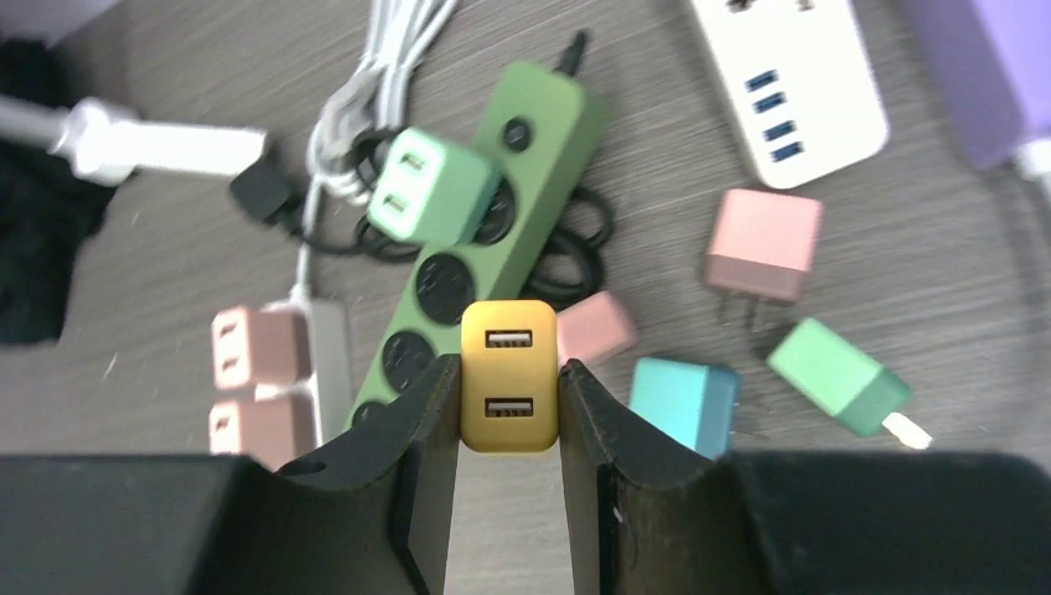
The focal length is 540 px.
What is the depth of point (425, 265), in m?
0.26
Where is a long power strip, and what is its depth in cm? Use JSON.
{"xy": [786, 46], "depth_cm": 21.4}
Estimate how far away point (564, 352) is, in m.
0.24
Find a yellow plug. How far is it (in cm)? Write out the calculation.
Pixel: (508, 346)
Endpoints: (509, 301), (509, 453)
Size in pixels = 453 - 301 = 152 px
True size ≈ 3.9 cm
Distance from the camera = focal length · true size / size in pixels = 540 · 3.9 / 152 = 13.9 cm
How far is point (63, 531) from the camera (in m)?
0.03
